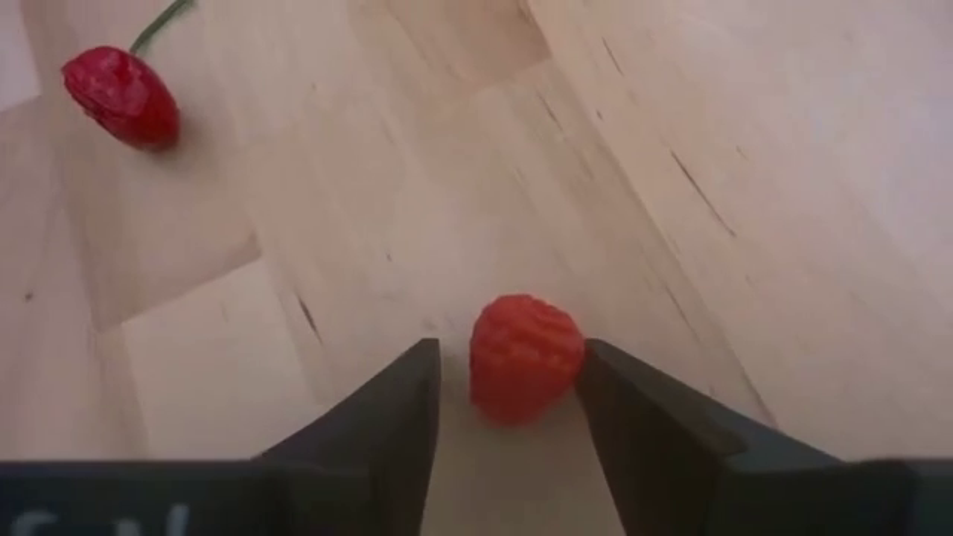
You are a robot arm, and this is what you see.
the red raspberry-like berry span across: 2.3 centimetres
